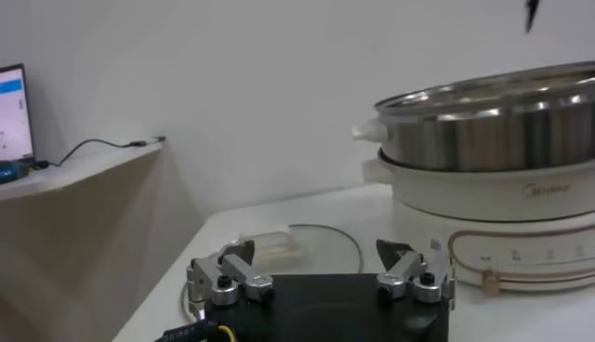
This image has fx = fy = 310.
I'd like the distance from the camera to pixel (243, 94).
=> The camera is 73.1 centimeters from pixel (243, 94).
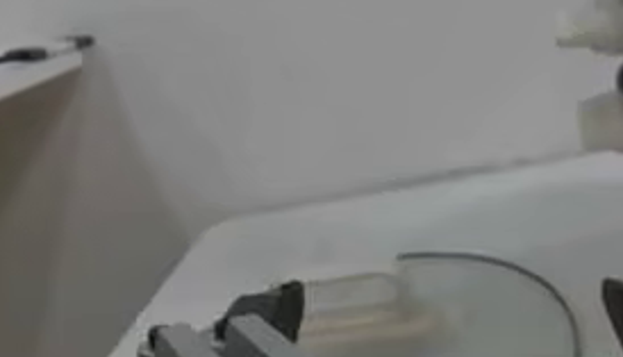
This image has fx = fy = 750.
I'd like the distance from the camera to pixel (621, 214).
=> The camera is 59.6 centimeters from pixel (621, 214).
